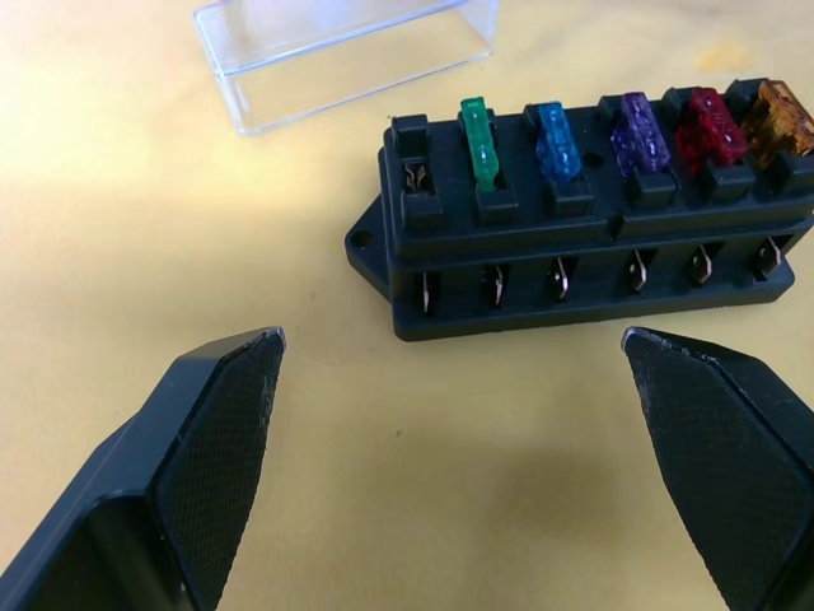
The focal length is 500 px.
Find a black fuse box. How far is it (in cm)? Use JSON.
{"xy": [536, 251], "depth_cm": 10.8}
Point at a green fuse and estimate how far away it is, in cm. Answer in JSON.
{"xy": [473, 108], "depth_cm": 11.4}
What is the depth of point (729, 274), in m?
0.12
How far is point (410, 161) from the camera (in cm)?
11.4
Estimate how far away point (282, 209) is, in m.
0.14
